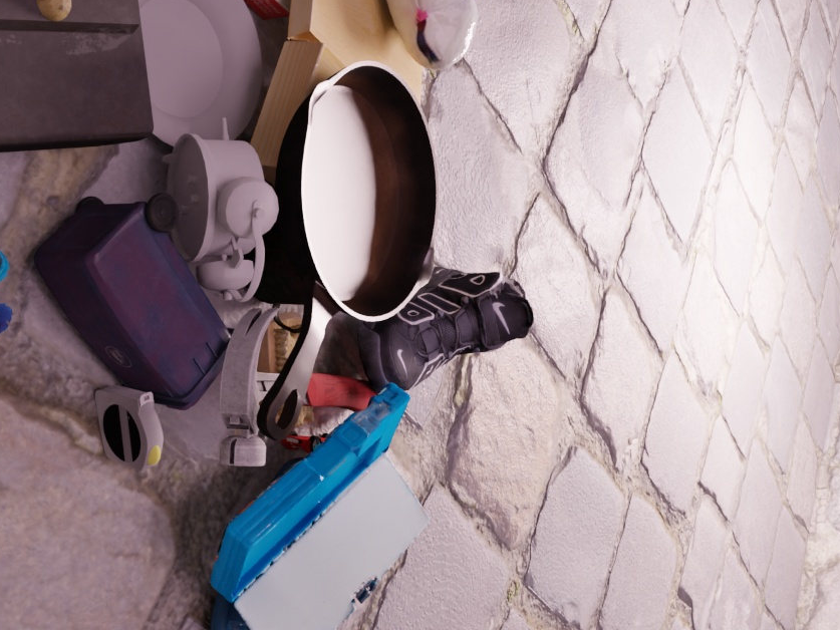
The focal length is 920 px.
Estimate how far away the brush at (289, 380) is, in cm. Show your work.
Edge pixels: (318, 301), (270, 440)
True size across the view ≈ 14.2 cm
Size in the image = √((318 - 270)² + (440 - 301)²) = 147 px
Distance from the camera = focal length × true size / size in the image = 920 × 14.2 / 147 = 88.9 cm
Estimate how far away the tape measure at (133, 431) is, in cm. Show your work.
Edge pixels: (129, 388), (129, 465)
True size across the view ≈ 6.2 cm
Size in the image = 465 - 388 = 77 px
Distance from the camera = focal length × true size / size in the image = 920 × 6.2 / 77 = 74.1 cm
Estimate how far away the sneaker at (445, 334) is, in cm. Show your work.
Edge pixels: (361, 362), (522, 289)
True size across the view ≈ 18.9 cm
Size in the image = √((522 - 361)² + (362 - 289)²) = 177 px
Distance from the camera = focal length × true size / size in the image = 920 × 18.9 / 177 = 98.2 cm
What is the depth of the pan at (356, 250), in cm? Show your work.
Edge pixels: (323, 81), (292, 430)
True size across the view ≈ 30.4 cm
Size in the image = √((323 - 292)² + (430 - 81)²) = 350 px
Distance from the camera = focal length × true size / size in the image = 920 × 30.4 / 350 = 79.9 cm
